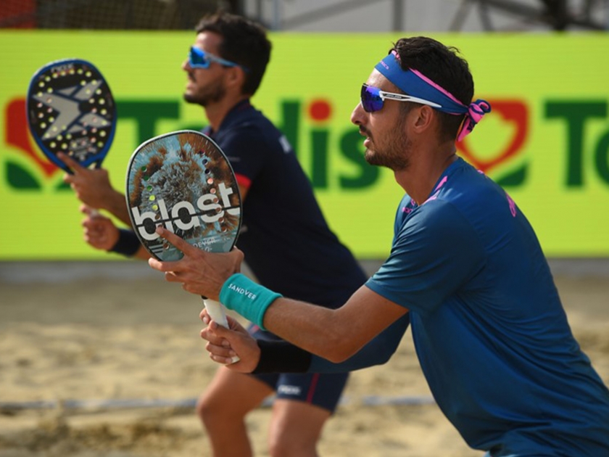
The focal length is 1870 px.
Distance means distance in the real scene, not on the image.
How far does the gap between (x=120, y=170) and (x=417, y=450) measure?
7060mm

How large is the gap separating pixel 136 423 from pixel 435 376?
5377mm

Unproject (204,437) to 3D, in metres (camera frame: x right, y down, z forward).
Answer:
(-0.53, 1.11, 9.88)

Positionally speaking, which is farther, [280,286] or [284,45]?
[284,45]

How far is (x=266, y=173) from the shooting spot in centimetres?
735

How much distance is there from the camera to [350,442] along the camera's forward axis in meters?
9.77

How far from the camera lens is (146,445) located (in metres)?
9.64

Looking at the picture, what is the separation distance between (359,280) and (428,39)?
2.64 m

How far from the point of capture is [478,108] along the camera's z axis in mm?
5010

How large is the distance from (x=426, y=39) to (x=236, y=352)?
98 cm

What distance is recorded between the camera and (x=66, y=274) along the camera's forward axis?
16773 millimetres

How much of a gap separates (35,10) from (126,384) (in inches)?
415

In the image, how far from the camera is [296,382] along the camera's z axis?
24.0 ft

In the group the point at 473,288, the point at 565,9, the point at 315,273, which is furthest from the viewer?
the point at 565,9

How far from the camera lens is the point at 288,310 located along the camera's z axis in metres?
4.76

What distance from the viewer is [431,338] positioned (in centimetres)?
481

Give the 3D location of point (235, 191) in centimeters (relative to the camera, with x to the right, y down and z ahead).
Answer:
(-19, -10, 507)

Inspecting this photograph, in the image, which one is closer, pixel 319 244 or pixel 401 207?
pixel 401 207

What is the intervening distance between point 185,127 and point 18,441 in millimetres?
6847

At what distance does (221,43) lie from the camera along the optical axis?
801 centimetres

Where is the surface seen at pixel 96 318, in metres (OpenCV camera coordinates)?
(-1.64, 0.70, 14.69)

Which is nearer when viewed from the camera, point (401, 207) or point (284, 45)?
point (401, 207)

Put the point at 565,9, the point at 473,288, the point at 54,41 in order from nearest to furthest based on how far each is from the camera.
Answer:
the point at 473,288
the point at 54,41
the point at 565,9
